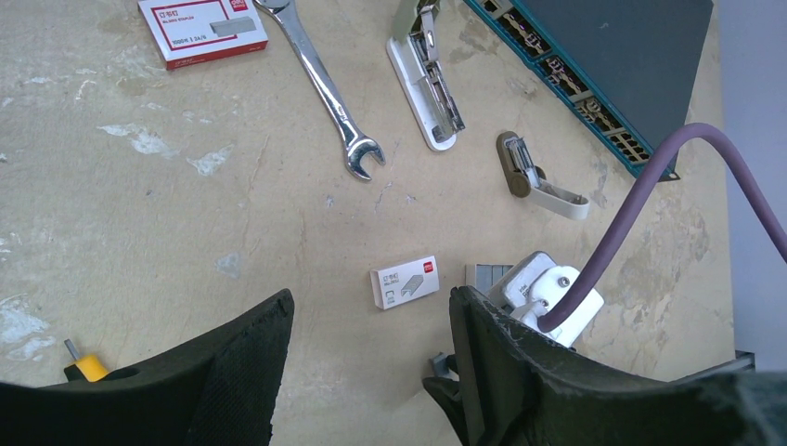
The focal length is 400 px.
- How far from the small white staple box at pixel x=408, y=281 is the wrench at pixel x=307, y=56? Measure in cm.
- Approx. 18.9 centimetres.
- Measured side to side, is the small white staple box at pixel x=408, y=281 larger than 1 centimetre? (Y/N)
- Y.
